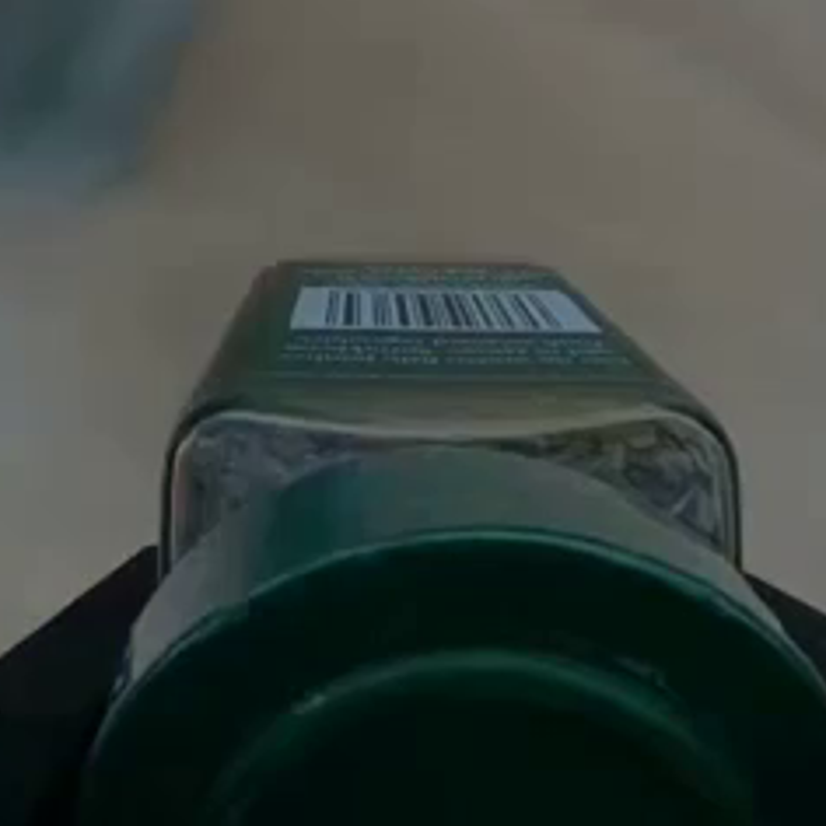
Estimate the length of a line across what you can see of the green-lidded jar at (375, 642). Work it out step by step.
Actual size ≈ 3.7 cm
Opposite edges: (131, 642), (792, 642)
Apparent size = 792 − 131 = 661 px
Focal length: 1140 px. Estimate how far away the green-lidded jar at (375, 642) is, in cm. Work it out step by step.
Distance from the camera = focal length × actual size ÷ apparent size = 1140 × 3.7 ÷ 661 = 6.4 cm
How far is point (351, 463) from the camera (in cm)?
7.4
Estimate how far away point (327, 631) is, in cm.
6.1
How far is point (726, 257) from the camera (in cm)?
17.4
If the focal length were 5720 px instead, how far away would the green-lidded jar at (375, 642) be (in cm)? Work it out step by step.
Distance from the camera = focal length × actual size ÷ apparent size = 5720 × 3.7 ÷ 661 = 32.0 cm
